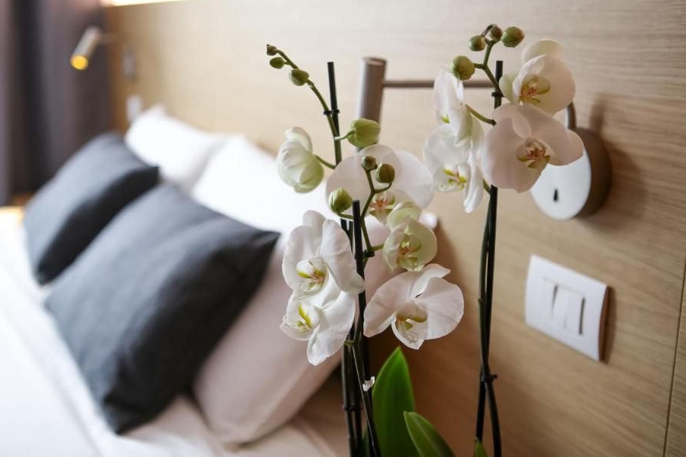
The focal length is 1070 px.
The real-world length of the round wall fixture near (576, 178) comes to approximately 0.4 feet.
From the look of it, the reading lamp near (92, 44) is 8.3 feet from the camera.
In real life, the switch plate near (566, 305) is about 0.4 feet long.
The camera sees the round wall fixture near (576, 178) at a depth of 4.1 feet.
